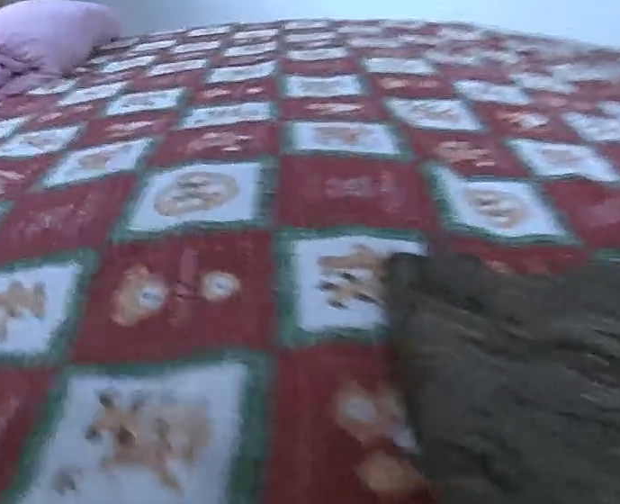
Question: Tell me the distance between the spot at pixel 508,342 and the spot at pixel 559,249. Answer in cm. Spell it out.
Answer: eleven centimetres

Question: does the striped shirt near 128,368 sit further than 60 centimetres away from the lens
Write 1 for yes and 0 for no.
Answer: not in view

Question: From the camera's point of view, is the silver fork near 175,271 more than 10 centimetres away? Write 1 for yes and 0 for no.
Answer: not in this picture

